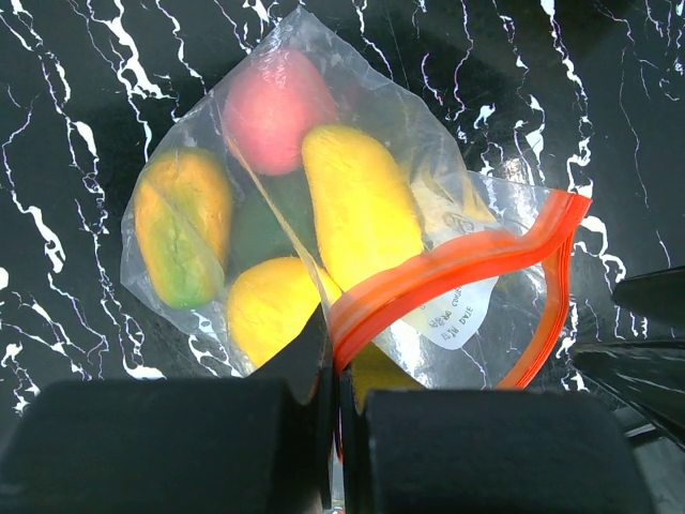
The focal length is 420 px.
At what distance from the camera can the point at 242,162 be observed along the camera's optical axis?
11.46 inches

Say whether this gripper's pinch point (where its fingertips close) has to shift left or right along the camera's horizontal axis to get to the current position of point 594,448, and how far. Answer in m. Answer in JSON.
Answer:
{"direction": "right", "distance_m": 0.021}

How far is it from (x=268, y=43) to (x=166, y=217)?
0.151 metres

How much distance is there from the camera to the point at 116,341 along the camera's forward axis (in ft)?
1.081

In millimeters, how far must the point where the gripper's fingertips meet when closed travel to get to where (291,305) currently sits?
89

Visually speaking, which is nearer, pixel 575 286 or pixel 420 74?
pixel 420 74

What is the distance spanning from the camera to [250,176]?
29.0cm

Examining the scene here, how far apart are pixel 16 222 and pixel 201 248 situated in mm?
162

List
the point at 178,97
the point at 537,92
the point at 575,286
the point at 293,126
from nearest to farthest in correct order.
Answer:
the point at 293,126, the point at 178,97, the point at 537,92, the point at 575,286

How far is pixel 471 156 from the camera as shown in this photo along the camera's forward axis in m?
0.334

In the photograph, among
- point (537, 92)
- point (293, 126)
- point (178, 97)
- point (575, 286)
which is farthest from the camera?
point (575, 286)

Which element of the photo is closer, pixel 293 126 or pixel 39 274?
pixel 293 126

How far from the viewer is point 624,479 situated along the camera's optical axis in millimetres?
30

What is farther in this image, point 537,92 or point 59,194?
point 537,92

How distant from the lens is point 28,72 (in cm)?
29.9

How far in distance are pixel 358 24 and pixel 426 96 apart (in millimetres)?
75

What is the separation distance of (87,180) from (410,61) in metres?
0.262

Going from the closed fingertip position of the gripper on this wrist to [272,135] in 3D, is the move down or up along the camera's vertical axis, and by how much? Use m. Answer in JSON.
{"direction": "up", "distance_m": 0.106}

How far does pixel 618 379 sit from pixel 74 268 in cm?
35.6

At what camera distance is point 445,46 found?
1.055 feet

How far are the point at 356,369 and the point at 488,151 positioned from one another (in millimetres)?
294

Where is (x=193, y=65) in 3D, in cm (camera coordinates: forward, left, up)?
(30.8, 11.2, 14.5)

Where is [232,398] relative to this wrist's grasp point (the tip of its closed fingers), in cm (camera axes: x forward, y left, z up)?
(-11.5, 0.7, 0.8)

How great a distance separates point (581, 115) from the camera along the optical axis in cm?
33.8

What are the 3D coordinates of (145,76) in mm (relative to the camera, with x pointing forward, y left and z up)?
(306, 147, 136)

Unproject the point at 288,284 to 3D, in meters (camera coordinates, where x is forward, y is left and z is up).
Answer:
(0.241, 0.032, -0.013)

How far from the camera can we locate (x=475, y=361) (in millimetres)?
358
